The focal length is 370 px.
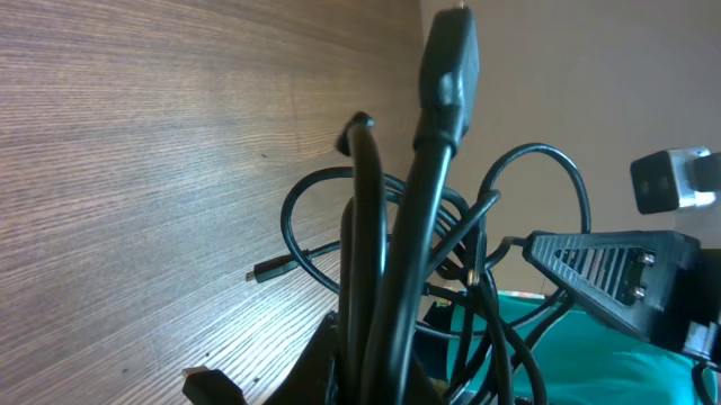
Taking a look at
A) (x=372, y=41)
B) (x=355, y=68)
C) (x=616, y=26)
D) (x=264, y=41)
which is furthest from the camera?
(x=616, y=26)

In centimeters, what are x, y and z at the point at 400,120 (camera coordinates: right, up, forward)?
(7.2, 15.2, 67.1)

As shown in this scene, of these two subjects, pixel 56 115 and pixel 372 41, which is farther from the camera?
pixel 372 41

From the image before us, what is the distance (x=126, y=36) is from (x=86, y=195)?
118 millimetres

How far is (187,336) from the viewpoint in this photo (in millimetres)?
302

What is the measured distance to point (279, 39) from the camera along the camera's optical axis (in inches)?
15.63

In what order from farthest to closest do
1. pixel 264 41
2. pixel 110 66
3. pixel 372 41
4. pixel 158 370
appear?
1. pixel 372 41
2. pixel 264 41
3. pixel 158 370
4. pixel 110 66

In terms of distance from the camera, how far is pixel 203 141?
12.42 inches

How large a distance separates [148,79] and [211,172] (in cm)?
8.7

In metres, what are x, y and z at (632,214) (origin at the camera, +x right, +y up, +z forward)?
(0.527, -0.021, 0.702)

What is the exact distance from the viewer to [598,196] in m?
0.720

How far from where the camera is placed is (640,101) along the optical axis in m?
0.644

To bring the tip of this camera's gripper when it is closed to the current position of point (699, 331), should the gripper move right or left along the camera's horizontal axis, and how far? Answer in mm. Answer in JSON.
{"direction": "right", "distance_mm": 184}

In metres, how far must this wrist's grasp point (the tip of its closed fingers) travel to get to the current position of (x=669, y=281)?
0.220

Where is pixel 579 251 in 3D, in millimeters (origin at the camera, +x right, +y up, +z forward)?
(139, -30, 231)

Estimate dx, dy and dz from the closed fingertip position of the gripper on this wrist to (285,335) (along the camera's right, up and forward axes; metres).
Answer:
(-0.083, -0.113, 0.309)

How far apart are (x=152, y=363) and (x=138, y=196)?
129mm

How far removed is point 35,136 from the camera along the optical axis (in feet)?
0.710

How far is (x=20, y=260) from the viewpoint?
8.29 inches

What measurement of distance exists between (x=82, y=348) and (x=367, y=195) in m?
0.261

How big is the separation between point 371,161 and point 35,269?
0.799 feet

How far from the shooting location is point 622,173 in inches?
27.12

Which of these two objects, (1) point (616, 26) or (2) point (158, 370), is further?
(1) point (616, 26)

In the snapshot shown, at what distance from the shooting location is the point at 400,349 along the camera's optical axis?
0.207 feet

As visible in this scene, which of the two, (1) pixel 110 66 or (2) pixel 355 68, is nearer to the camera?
(1) pixel 110 66

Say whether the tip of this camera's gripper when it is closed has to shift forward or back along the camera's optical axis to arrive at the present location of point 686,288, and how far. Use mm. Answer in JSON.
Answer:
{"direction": "forward", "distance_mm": 116}

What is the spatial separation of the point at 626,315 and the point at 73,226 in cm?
34.8
